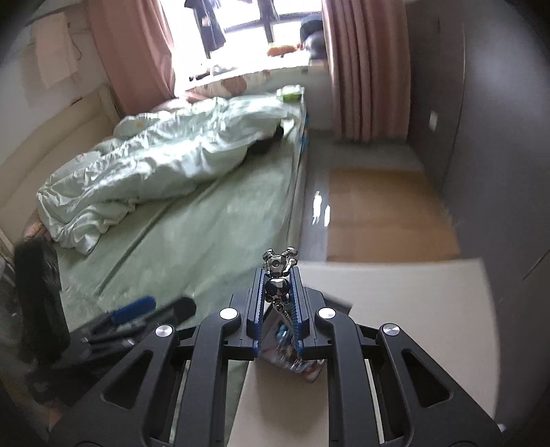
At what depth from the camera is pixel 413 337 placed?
0.240m

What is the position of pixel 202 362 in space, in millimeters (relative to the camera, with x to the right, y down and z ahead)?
(-22, 43, 50)

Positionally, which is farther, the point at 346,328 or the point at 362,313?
the point at 362,313

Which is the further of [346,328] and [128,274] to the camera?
[128,274]

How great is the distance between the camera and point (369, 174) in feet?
4.017

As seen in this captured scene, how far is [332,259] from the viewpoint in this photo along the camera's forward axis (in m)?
0.877

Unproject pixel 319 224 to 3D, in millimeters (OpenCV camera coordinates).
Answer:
(214, 21, 1029)

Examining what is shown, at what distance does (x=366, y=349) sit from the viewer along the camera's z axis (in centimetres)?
6.2

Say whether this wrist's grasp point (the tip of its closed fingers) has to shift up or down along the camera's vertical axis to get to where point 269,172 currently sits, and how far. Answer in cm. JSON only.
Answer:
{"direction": "up", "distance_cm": 18.1}

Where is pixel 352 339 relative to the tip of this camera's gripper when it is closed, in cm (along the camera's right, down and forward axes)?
(2.5, 0.4, -6.9)

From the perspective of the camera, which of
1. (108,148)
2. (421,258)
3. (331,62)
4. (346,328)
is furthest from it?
(331,62)

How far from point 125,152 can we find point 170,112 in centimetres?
64.1

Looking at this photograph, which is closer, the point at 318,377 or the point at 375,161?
the point at 318,377

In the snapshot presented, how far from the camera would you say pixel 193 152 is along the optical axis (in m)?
0.640

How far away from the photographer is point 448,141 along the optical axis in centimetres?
78.4

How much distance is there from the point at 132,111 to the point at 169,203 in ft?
5.880

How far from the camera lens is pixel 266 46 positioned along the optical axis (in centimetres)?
177.6

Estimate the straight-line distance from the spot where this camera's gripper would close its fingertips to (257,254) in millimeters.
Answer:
294

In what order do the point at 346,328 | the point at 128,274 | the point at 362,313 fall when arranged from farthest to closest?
the point at 128,274, the point at 362,313, the point at 346,328

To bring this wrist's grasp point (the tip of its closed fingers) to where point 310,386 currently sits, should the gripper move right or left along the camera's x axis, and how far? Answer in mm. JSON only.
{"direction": "right", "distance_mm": 49}

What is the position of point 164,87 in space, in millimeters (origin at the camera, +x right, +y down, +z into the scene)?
(-933, -1114, 1330)

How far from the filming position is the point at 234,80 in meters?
1.391

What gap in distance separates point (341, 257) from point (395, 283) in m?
0.573

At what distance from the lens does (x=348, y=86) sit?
1162 millimetres

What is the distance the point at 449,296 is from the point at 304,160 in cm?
97.2

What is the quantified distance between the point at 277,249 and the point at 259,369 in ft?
0.864

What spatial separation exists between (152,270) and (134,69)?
1912mm
